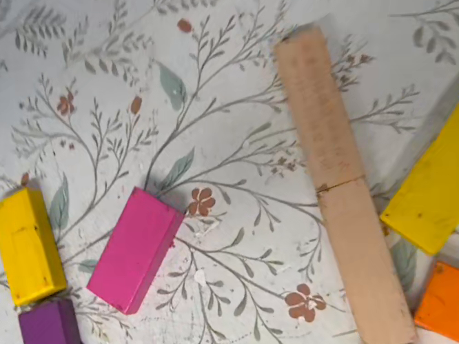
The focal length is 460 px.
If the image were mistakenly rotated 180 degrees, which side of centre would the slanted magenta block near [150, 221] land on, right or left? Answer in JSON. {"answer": "right"}
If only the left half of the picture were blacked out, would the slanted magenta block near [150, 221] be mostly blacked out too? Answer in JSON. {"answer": "yes"}
